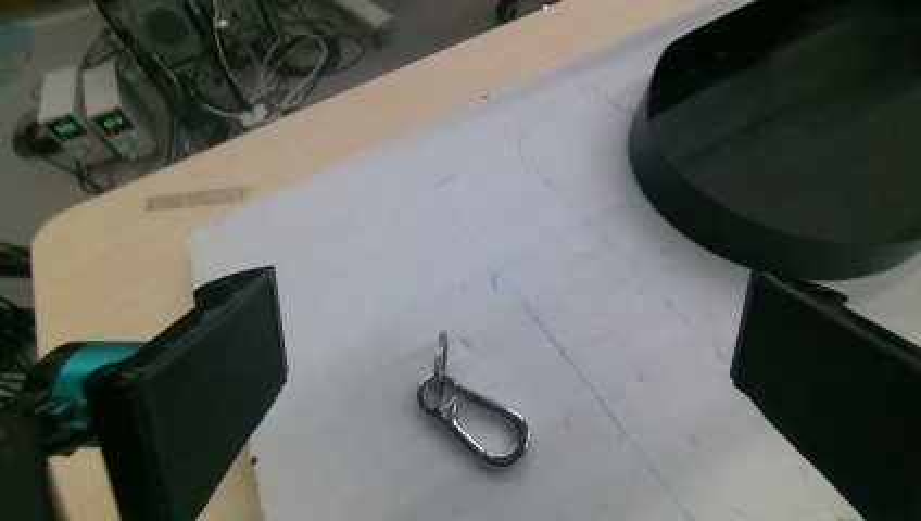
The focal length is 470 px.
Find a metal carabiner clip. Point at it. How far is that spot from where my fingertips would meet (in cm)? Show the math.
Where the fingertips would meet: pixel (501, 291), depth ≈ 11.4 cm
Metal carabiner clip: pixel (433, 385), depth ≈ 19.7 cm
Ahead = object depth - fingertip depth = 19.7 - 11.4 = 8.3 cm
Right of the fingertips ≈ -2.1 cm
Down from the fingertips ≈ 4.5 cm
Total distance = √(ahead² + right² + down²) = √(8.3² + (-2.1)² + 4.5²) = 9.7 cm
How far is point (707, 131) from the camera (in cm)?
26.4
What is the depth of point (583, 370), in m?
0.199
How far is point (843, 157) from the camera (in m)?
0.249
